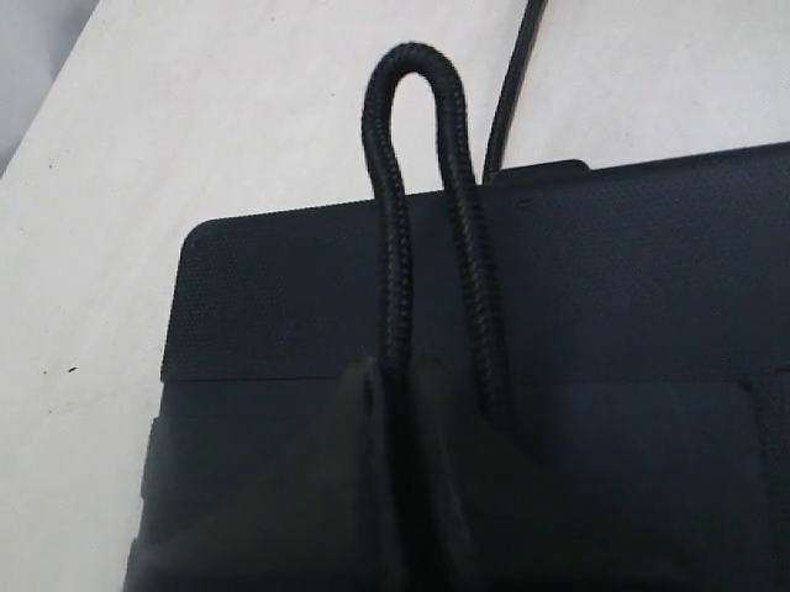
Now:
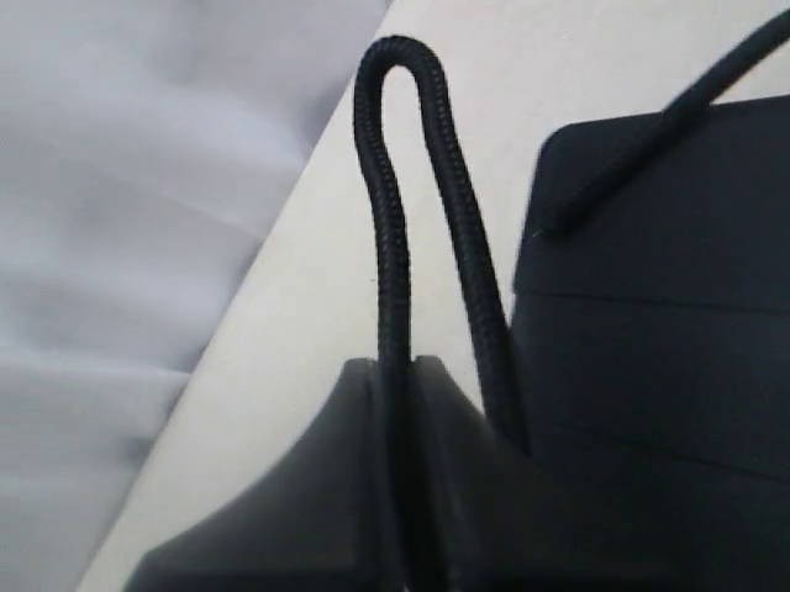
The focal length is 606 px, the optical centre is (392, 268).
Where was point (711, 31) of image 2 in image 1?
[341, 136]
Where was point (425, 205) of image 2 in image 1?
[108, 291]
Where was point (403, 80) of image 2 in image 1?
[78, 160]
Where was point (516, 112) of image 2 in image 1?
[192, 198]
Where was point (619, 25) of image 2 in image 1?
[273, 123]
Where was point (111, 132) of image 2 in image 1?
out of view
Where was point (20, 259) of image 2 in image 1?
out of view
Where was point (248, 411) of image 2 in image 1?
out of view
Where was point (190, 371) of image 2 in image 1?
out of view
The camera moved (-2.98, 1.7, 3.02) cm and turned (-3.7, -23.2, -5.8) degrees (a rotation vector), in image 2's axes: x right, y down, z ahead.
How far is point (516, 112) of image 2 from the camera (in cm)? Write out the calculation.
Match in image 1: (192, 198)
Lens distortion: small
With the camera's turn undone = (192, 198) rotated by (3.7, 23.2, 5.8) degrees = (453, 155)
Shift in x = 453 − 516 = -63 px
Pixels from centre = 453 − 392 = 61 px
Depth = (focal length × move right − pixels from centre × move ahead) / shift = (606 × (-2.98) − 61 × 3.02) / (-63) = (-1805.88 − 184.22) / (-63) = -1990.1 / (-63) = 31.6 cm
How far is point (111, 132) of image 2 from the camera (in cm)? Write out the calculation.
Match in image 1: out of view, so can't triangulate
Depth ≈ 38.8 cm
